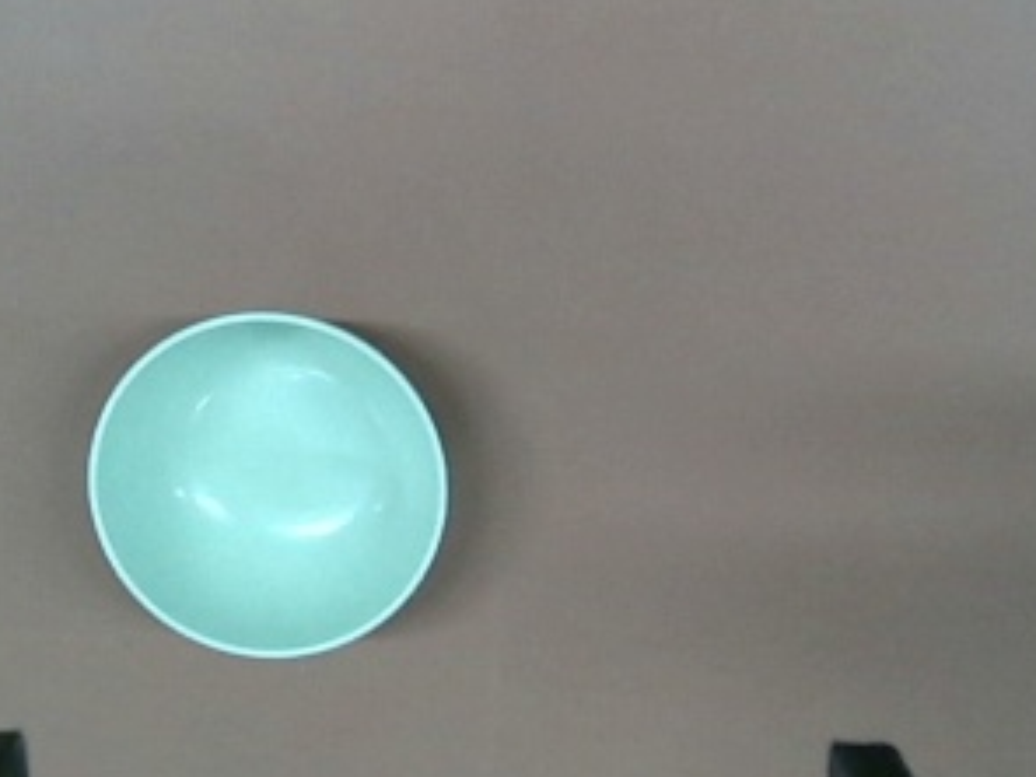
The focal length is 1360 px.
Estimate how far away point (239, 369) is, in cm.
54.5
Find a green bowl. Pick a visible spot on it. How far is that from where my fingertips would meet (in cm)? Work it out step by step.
Where the fingertips would meet: pixel (441, 772), depth ≈ 16.4 cm
Green bowl: pixel (267, 484), depth ≈ 56.1 cm
Forward = object depth - fingertip depth = 56.1 - 16.4 = 39.7 cm
Right of the fingertips ≈ -9.8 cm
Down from the fingertips ≈ 2.6 cm
Distance = √(forward² + right² + down²) = √(39.7² + (-9.8)² + 2.6²) = 41.0 cm
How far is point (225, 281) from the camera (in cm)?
55.4
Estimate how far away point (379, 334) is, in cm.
55.7
